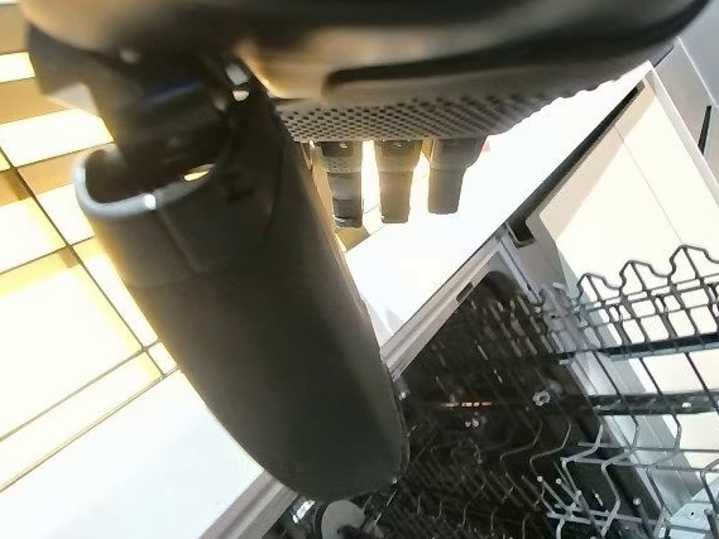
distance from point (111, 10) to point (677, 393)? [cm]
around 50.2 cm

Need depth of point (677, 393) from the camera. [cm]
around 37.7 cm

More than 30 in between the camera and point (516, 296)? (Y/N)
N

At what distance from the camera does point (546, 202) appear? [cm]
around 46.0 cm

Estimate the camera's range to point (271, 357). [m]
around 0.061 m

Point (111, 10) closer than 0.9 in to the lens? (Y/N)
N

